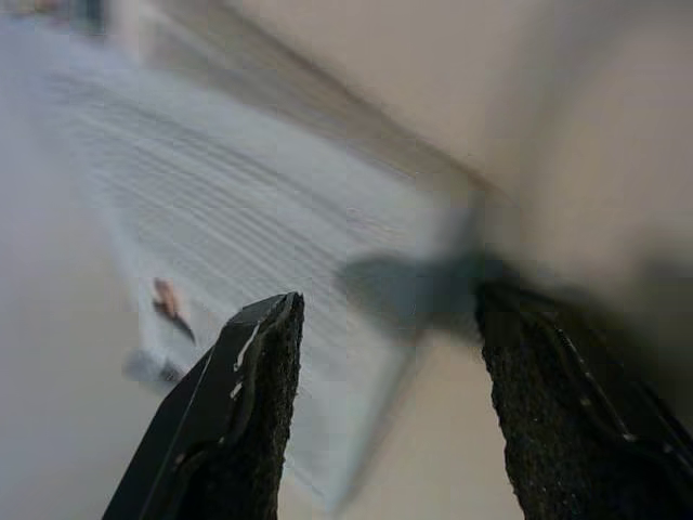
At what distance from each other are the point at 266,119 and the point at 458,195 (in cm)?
4.7

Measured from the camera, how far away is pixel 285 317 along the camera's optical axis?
0.09m

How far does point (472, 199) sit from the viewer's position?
87mm

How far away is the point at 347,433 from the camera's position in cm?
15.5

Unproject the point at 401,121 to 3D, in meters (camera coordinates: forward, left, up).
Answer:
(0.088, -0.010, 0.028)

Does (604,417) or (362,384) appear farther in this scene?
(362,384)

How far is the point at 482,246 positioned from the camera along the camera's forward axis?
90 mm

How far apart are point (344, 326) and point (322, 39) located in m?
0.07

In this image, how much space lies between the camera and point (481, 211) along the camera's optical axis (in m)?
0.09

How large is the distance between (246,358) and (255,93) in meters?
0.06

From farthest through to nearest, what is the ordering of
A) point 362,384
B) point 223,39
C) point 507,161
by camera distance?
1. point 362,384
2. point 223,39
3. point 507,161

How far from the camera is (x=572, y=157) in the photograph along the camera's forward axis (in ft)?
0.25

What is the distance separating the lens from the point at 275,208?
112 millimetres

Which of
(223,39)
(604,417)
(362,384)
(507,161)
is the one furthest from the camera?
(362,384)

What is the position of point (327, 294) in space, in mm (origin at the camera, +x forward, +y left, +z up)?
(119, 6, -8)

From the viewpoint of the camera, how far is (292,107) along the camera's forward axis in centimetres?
9.8

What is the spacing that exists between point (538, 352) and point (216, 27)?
0.333 feet

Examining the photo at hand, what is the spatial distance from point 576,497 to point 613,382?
0.02 m

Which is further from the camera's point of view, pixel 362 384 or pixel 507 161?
pixel 362 384

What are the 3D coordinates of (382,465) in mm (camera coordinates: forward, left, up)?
(147, -11, -67)

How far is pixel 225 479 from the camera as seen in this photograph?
0.06 m

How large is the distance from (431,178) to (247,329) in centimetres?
4.6

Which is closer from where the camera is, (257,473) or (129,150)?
(257,473)
